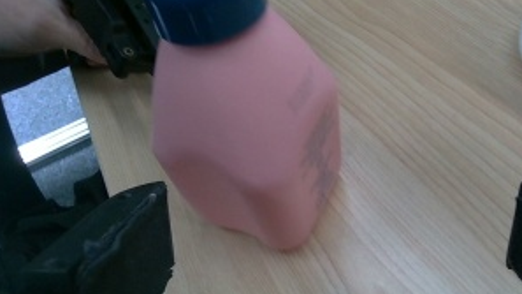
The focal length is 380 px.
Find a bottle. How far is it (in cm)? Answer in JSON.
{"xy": [246, 152], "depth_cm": 13.5}
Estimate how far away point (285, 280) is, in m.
0.19
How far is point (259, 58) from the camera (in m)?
0.12
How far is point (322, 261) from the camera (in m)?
0.19
